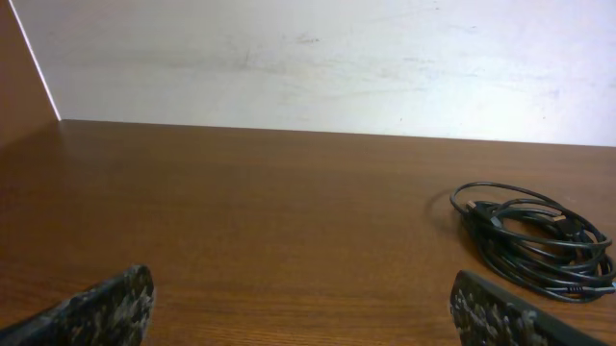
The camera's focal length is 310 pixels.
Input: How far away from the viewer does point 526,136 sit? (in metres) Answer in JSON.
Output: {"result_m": 0.607}
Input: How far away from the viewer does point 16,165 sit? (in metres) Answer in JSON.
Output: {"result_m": 0.479}
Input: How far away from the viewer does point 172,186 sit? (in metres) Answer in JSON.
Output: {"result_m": 0.442}
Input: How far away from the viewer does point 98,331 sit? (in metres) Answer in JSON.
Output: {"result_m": 0.070}
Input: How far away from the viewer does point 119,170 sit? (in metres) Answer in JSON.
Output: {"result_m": 0.474}
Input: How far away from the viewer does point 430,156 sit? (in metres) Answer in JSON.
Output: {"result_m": 0.548}
